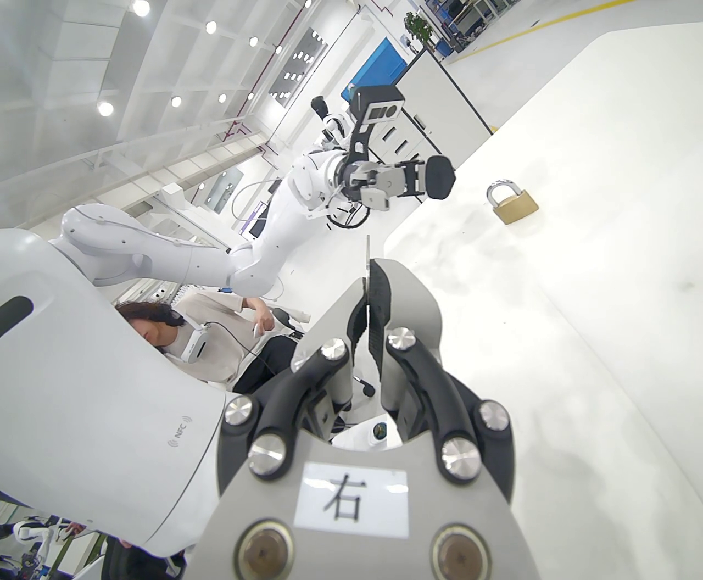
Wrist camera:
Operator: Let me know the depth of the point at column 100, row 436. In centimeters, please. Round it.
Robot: 29
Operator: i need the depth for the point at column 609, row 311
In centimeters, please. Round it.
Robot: 21
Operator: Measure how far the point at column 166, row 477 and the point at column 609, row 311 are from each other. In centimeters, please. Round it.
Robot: 53
